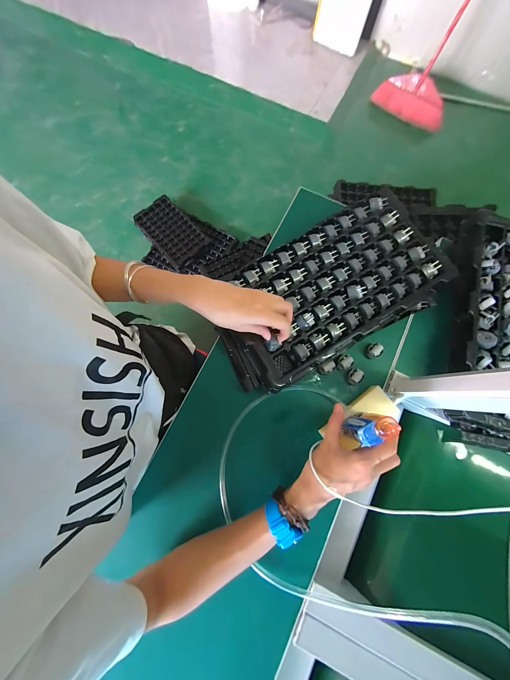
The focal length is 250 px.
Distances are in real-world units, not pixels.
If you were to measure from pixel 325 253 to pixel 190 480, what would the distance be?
434mm

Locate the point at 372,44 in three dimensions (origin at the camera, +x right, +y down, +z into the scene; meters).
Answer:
(0.776, -1.956, 1.633)

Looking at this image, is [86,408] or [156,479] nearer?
[86,408]

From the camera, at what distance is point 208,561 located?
1.010 ft

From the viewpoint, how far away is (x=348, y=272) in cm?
41.4

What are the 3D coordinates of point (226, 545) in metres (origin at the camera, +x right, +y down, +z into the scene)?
(-0.036, 0.262, 0.315)

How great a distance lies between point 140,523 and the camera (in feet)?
1.196

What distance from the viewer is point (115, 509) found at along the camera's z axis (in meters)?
0.274

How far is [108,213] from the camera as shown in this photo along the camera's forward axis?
1.454 metres

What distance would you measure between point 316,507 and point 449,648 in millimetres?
300

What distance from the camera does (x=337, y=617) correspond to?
1.144 feet

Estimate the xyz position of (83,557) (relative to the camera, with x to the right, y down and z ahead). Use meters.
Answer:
(-0.160, 0.203, 0.230)

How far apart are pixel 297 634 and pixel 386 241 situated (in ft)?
1.992

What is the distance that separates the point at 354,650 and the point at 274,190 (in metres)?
1.653

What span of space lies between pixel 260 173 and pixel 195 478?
1.582 m

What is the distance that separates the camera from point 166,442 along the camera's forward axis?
1.375 ft

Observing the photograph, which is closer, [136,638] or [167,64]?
[136,638]

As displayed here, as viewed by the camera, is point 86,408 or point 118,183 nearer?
point 86,408

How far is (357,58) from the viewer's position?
5.050ft

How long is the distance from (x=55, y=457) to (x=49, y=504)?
0.114 feet

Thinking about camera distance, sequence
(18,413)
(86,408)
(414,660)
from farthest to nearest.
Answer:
1. (414,660)
2. (86,408)
3. (18,413)

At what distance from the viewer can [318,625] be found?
1.134 ft

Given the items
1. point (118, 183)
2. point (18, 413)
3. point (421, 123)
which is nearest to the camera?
point (18, 413)
